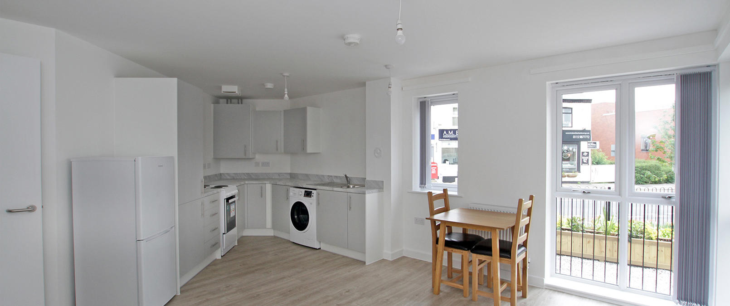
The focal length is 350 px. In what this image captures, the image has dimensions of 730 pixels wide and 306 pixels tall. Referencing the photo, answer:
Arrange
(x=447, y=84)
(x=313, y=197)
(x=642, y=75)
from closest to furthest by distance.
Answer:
(x=642, y=75)
(x=447, y=84)
(x=313, y=197)

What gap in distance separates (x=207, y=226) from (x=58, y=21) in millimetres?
2553

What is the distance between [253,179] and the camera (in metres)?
6.01

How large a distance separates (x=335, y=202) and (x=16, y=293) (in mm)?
3088

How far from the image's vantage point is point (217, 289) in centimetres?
350

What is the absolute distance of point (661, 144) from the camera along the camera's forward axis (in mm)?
3127

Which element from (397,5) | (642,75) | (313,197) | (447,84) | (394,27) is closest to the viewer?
(397,5)

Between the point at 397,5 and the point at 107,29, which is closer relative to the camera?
the point at 397,5

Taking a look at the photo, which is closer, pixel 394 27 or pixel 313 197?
pixel 394 27

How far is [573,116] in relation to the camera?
3.54m

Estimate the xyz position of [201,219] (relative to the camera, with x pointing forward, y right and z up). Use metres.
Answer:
(4.07, -1.92, -0.78)

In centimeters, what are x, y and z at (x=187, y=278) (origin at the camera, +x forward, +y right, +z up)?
(376, -192, -135)

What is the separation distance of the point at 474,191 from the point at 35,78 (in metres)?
4.07

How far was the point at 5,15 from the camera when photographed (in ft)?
7.88

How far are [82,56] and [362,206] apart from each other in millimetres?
3149

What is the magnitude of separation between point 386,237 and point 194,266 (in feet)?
7.59

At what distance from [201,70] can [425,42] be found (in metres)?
2.59

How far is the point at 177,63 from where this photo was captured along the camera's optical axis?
12.1 ft

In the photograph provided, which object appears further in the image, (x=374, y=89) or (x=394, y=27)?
(x=374, y=89)

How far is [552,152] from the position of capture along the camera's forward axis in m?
3.59

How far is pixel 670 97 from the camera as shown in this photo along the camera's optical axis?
3.09 metres

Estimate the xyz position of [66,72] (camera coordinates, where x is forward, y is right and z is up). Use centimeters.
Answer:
(277, -238, 64)

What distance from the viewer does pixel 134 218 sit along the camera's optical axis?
2.77 meters
